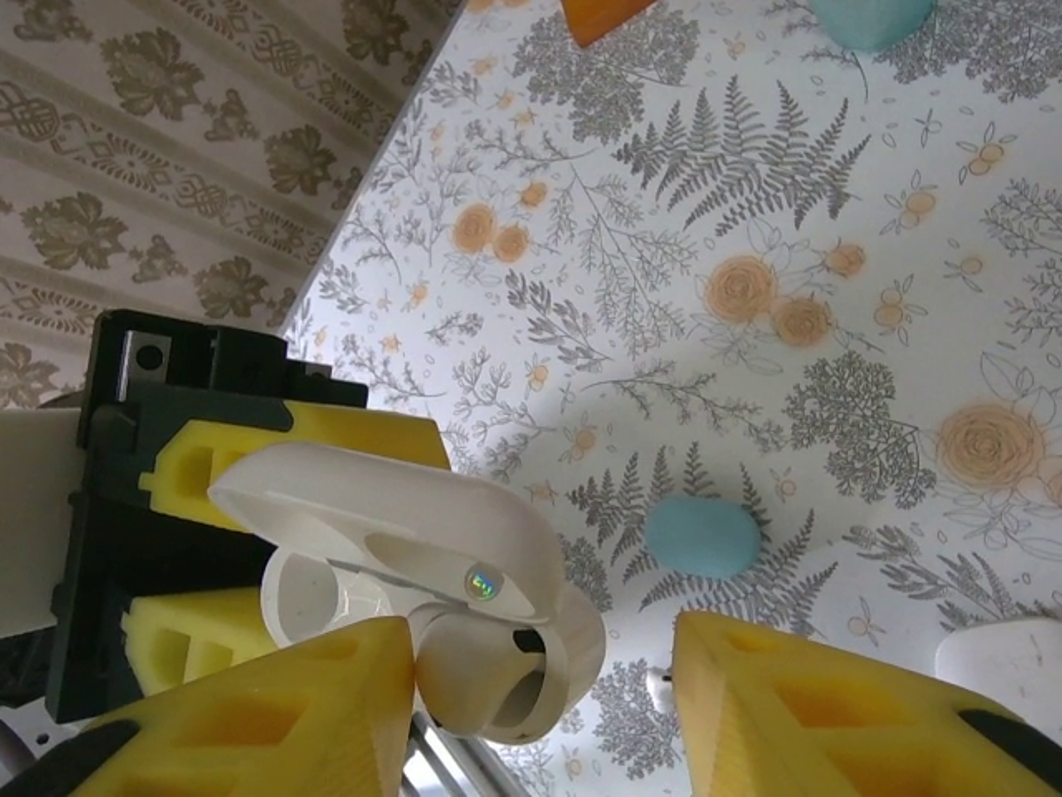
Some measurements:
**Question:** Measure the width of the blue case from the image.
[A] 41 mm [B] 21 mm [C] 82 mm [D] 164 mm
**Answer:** [A]

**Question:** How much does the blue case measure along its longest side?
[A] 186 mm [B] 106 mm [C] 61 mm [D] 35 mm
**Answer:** [C]

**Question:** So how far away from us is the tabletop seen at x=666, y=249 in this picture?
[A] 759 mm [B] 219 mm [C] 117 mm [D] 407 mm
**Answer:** [D]

